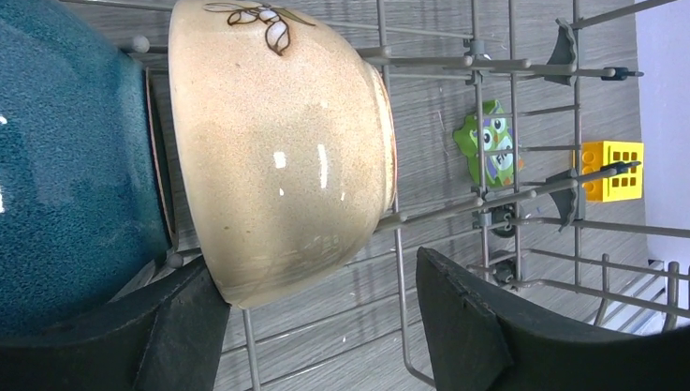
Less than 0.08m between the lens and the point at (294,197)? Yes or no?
no
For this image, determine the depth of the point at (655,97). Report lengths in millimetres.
Roughly 555mm from the viewpoint.
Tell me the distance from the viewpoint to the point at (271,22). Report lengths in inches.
5.0in from the camera.
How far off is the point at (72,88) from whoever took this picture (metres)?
The depth is 0.091m.
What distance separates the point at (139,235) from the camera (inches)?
It's roughly 4.1in from the lens.
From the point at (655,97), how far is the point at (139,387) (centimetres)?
They're about 68.3cm apart.
